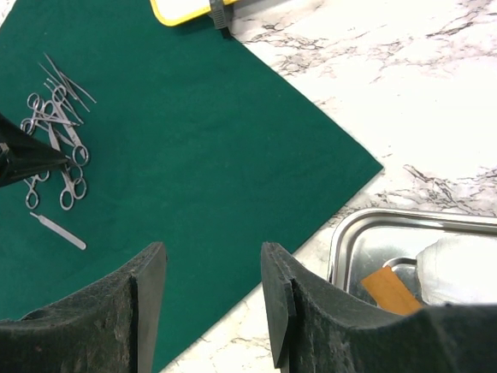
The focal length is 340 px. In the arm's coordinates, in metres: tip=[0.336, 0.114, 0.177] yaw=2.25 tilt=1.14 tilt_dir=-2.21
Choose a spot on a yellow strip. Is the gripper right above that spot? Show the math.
Yellow strip: at (167, 23)
Going straight down, the gripper lands at: (307, 259)
Offset right in the image ≈ -0.127 m
Offset up in the image ≈ 0.254 m
Image right, in the arm's axes = (cos(yaw), sin(yaw)) = (cos(2.25), sin(2.25)) = (-0.628, 0.778)
Image up, in the arm's axes = (-sin(yaw), cos(yaw)) = (-0.778, -0.628)
Move = offset right * image right + offset up * image up = -0.127 * (-0.628, 0.778) + 0.254 * (-0.778, -0.628) = (-0.118, -0.258) m
Target = tip + move = (0.336, 0.114) + (-0.118, -0.258) = (0.218, -0.144) m
Distance to move = sqrt((-0.118)^2 + (-0.258)^2) = 0.284 m
Lined up (within 0.02 m)? 0.284 >= 0.02, so no
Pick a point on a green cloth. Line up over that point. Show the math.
Green cloth: at (215, 162)
Going straight down, the gripper lands at: (307, 259)
Offset right in the image ≈ -0.086 m
Offset up in the image ≈ 0.100 m
Image right, in the arm's axes = (cos(yaw), sin(yaw)) = (cos(2.25), sin(2.25)) = (-0.628, 0.778)
Image up, in the arm's axes = (-sin(yaw), cos(yaw)) = (-0.778, -0.628)
Move = offset right * image right + offset up * image up = -0.086 * (-0.628, 0.778) + 0.100 * (-0.778, -0.628) = (-0.024, -0.130) m
Target = tip + move = (0.336, 0.114) + (-0.024, -0.130) = (0.312, -0.016) m
Distance to move = sqrt((-0.024)^2 + (-0.130)^2) = 0.132 m
Already lined up (within 0.02 m)? 0.132 >= 0.02, so no
